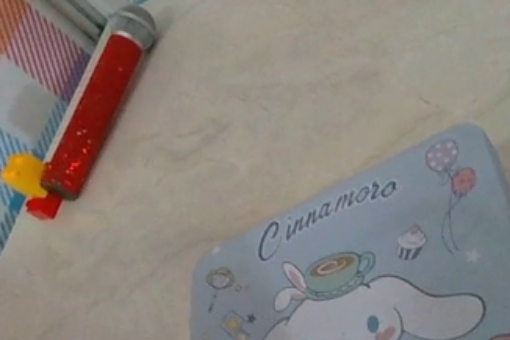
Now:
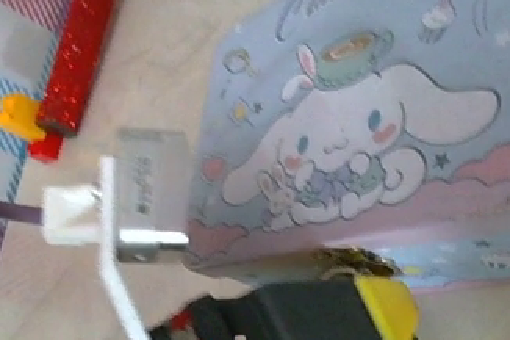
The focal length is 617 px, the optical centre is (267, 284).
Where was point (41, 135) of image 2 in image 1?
[42, 194]
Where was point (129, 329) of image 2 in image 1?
moved
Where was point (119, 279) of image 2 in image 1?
moved
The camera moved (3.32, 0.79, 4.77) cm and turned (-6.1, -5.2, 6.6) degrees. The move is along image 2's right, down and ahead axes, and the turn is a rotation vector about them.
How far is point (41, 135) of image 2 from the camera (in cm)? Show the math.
Match in image 1: (42, 194)
Lens distortion: small
Without the rotation = (42, 194) rotated by (6.1, 5.2, -6.6) degrees = (88, 153)
Disparity in x = 88 - 41 = 47 px
Pixels from centre = 88 - 267 = -179 px
Depth = (focal length × move right - pixels from centre × move ahead) / disparity = (617 × 3.32 - (-179) × 4.77) / 47 = (2048.44 - (-853.83)) / 47 = 2902.27 / 47 = 61.8 cm
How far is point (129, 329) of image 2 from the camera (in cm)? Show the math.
Match in image 1: it moved, so can't triangulate
Depth ≈ 19.4 cm
